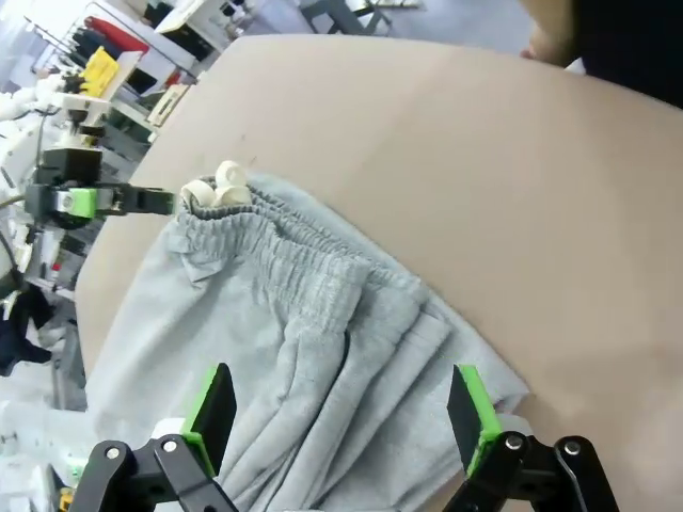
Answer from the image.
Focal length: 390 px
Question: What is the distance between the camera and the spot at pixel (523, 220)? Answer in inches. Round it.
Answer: It's roughly 8 in from the lens.

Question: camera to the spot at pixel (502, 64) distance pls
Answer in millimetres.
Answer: Looks like 256 mm.

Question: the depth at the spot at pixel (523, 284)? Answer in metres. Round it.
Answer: The depth is 0.20 m.

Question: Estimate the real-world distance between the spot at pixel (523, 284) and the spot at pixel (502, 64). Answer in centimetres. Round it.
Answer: Just about 18 cm.

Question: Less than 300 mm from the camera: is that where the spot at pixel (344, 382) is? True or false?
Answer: True.

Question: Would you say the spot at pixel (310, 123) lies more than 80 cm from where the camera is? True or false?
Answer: False.

